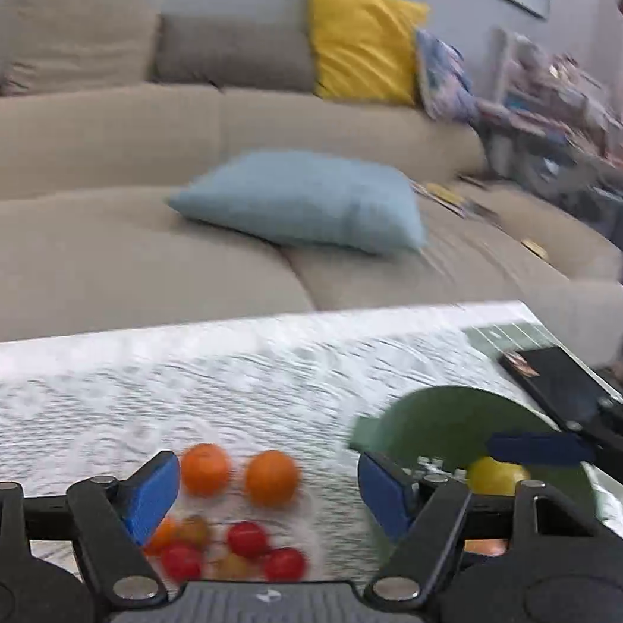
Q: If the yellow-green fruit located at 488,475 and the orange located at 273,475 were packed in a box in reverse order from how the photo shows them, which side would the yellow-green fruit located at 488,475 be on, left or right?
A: left
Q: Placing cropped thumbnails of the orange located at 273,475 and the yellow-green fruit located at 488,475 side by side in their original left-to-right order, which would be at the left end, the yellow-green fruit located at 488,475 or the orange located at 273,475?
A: the orange
